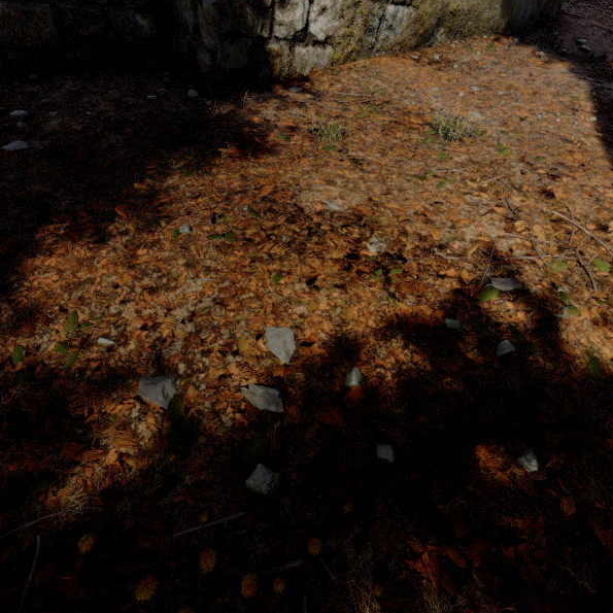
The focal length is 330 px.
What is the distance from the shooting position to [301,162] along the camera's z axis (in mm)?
2259

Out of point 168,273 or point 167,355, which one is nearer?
point 167,355

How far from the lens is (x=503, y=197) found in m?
1.99

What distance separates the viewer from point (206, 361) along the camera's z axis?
1292 mm

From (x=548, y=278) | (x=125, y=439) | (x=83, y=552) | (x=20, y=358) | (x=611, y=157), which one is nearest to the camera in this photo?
(x=83, y=552)

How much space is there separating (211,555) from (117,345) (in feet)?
2.77

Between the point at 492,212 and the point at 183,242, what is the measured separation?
1710mm

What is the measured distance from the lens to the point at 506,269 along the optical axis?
1.66 meters

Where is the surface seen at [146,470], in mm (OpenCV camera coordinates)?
(-521, 536, 1074)

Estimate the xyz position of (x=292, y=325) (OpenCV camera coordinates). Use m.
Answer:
(-0.06, 0.08, 1.42)

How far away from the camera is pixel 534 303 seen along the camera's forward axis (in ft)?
4.99

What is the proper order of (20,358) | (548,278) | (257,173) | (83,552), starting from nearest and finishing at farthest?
(83,552) → (20,358) → (548,278) → (257,173)

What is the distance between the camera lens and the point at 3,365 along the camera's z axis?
129 centimetres

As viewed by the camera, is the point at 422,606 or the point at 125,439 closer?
the point at 422,606

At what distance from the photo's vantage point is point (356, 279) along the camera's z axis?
1614mm

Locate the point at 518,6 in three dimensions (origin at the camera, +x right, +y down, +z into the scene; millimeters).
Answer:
(3037, -4281, 4765)

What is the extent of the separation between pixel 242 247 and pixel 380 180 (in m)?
1.07

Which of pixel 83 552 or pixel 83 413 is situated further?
pixel 83 413

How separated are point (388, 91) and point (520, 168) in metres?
1.78

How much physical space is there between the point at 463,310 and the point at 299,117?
7.44 feet

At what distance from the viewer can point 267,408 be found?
116cm

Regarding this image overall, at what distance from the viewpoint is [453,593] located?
905mm

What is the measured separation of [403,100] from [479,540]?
3.66 meters
